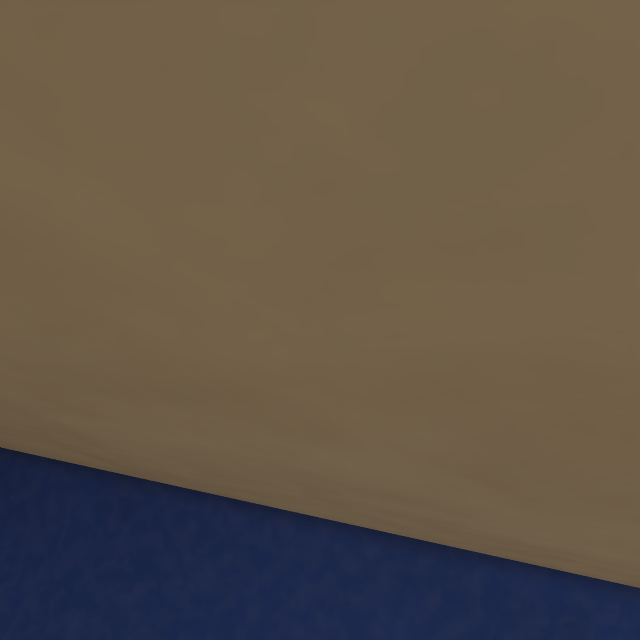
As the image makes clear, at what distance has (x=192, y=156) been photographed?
20.7 cm

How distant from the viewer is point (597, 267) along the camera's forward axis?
0.704 ft

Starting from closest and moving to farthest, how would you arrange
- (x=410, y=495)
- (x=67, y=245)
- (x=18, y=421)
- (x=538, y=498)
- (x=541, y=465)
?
(x=67, y=245), (x=541, y=465), (x=538, y=498), (x=410, y=495), (x=18, y=421)

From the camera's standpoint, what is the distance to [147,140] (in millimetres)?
204

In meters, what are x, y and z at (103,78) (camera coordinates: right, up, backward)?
(-0.066, 0.073, -0.180)

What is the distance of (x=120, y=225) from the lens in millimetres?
267

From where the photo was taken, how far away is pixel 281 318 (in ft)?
1.072

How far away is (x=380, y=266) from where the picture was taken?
9.80 inches

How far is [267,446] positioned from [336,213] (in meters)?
0.536

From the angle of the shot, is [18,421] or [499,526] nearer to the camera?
[499,526]

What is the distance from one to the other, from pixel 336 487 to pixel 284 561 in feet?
2.221

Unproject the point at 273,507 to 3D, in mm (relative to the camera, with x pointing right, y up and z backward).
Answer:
(-121, -489, -1547)

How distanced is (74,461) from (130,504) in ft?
0.624

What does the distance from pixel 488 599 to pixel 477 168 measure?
1444 mm

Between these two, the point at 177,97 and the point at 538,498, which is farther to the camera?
the point at 538,498

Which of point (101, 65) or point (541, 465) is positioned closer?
point (101, 65)

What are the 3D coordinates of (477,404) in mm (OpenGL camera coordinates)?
(103, -56, -390)

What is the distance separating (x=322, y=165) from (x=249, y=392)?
1.061 ft

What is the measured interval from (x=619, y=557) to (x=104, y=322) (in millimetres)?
907

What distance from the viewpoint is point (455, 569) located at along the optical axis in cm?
142.8

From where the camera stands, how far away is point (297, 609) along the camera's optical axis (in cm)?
143.9

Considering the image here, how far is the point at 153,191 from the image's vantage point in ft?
0.766

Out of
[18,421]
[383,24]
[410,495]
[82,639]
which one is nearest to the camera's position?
[383,24]
